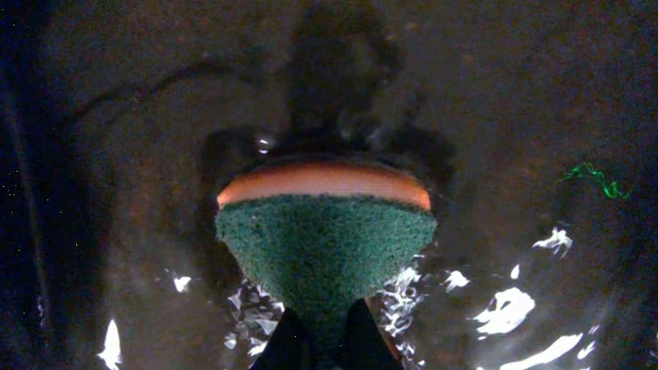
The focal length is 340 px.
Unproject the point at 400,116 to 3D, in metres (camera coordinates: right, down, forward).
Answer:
(0.018, -0.018, 0.089)

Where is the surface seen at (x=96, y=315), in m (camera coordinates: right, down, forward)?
(-0.075, 0.041, 0.106)

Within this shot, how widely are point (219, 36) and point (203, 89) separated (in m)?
0.014

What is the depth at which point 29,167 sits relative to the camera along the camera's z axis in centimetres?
9.3

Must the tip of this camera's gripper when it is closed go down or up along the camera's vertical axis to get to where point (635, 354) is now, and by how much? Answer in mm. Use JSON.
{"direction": "down", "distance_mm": 24}

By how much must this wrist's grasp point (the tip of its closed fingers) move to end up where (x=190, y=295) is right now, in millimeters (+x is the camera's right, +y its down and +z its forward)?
(-43, 1, 9)

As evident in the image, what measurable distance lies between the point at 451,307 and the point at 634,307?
0.201 feet

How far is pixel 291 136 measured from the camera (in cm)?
8.9

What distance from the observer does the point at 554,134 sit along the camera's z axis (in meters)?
0.093

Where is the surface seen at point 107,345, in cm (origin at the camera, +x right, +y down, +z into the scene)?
(-7.4, 5.3, 10.9)

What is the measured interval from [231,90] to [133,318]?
0.260 feet

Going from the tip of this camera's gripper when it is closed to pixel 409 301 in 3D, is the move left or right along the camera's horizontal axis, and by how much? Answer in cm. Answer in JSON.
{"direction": "right", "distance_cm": 2.5}

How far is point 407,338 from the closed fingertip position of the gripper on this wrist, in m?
0.032

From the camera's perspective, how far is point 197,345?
10.9cm

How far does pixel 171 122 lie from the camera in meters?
0.090

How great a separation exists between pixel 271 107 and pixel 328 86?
0.016m

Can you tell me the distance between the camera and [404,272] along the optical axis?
0.101 m

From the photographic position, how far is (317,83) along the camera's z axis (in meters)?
0.088

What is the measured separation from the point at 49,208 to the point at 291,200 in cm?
7.7

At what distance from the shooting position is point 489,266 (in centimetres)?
10.3

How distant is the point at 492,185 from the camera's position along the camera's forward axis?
96 mm

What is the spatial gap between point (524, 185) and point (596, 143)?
0.023 m
